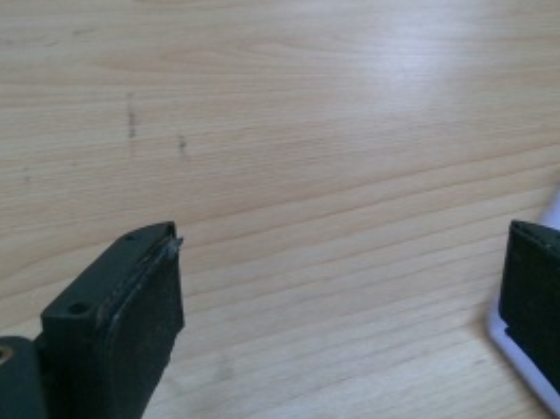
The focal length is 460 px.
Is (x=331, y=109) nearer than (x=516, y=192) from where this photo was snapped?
No

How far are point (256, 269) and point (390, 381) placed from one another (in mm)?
61

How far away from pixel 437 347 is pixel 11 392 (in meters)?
0.135

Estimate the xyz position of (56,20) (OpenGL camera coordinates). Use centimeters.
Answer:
(-11.8, 10.0, -25.0)

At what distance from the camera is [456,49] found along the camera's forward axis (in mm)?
258

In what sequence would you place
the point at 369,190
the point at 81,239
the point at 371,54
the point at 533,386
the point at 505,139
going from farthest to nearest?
1. the point at 371,54
2. the point at 505,139
3. the point at 369,190
4. the point at 81,239
5. the point at 533,386

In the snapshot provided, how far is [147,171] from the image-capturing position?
195mm

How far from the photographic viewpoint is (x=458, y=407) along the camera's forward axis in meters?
0.145

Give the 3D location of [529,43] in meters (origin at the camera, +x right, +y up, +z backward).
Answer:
(0.146, 0.097, -0.268)

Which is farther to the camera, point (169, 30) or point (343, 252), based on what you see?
point (169, 30)

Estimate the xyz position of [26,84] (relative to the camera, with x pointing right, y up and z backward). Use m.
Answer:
(-0.118, 0.059, -0.220)

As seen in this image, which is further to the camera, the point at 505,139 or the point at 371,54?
the point at 371,54

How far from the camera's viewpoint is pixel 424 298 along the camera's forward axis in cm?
16.7

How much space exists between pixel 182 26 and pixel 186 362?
184mm

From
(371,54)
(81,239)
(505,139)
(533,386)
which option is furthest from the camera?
(371,54)

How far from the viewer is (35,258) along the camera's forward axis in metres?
0.168

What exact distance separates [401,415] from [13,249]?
0.146 metres

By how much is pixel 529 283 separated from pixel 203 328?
0.104 m

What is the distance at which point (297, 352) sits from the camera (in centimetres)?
15.3

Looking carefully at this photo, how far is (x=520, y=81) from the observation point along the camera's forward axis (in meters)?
0.246

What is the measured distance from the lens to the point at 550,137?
222 millimetres

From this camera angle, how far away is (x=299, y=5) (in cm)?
27.4

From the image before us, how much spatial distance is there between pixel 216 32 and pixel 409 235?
0.502 feet
